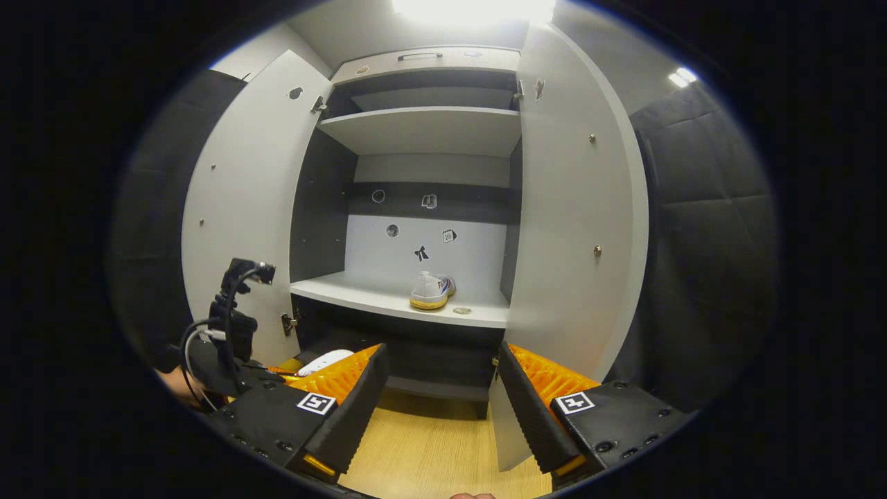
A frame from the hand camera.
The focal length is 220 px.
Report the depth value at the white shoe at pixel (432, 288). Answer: 40.2 cm
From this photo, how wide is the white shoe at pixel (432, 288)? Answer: 7.0 cm
